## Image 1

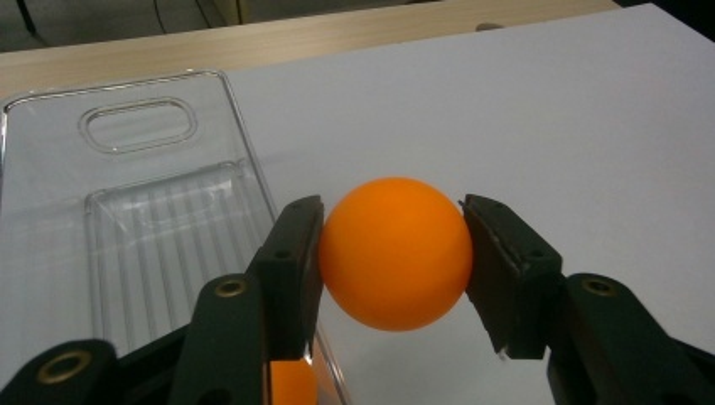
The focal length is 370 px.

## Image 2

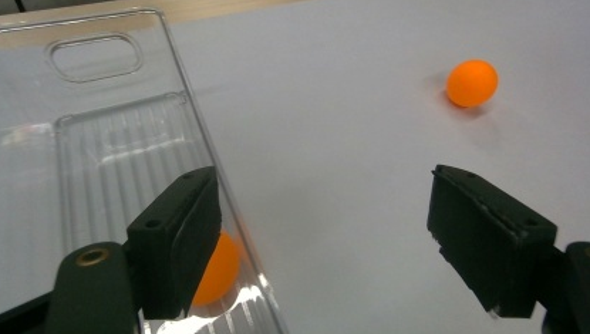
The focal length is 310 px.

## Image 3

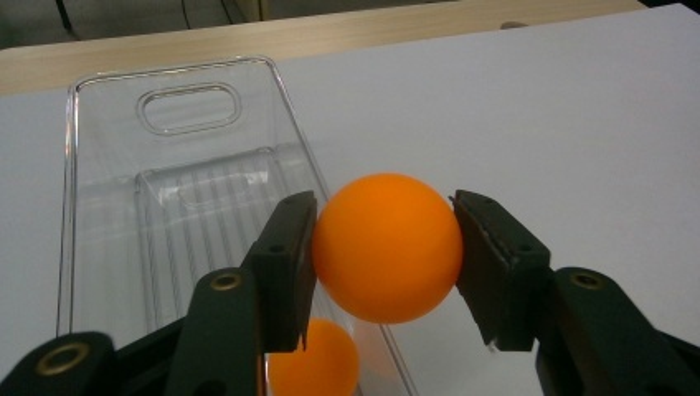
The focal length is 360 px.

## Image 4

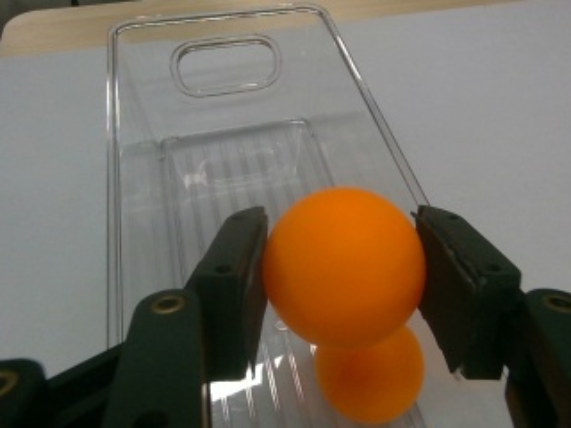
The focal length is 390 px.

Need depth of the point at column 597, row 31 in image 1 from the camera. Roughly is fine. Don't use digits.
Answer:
Forty-three centimetres.
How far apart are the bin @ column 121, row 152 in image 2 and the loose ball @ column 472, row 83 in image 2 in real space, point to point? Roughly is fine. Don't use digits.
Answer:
Twenty-eight centimetres.
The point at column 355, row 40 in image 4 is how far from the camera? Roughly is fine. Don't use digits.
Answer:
Twenty-nine centimetres.
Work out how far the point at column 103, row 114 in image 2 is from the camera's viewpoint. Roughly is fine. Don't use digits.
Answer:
Twenty-four centimetres.
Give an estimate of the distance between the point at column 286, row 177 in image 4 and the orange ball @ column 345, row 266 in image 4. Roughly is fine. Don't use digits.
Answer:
Fifteen centimetres.
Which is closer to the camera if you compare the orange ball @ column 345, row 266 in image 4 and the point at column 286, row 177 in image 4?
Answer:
The orange ball @ column 345, row 266 in image 4.
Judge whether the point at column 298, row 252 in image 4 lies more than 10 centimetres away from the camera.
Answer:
No.
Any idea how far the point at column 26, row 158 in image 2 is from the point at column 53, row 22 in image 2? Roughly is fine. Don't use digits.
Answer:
Ten centimetres.
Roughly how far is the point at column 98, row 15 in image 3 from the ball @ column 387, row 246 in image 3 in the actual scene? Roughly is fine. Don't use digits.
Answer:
One hundred seventy-six centimetres.
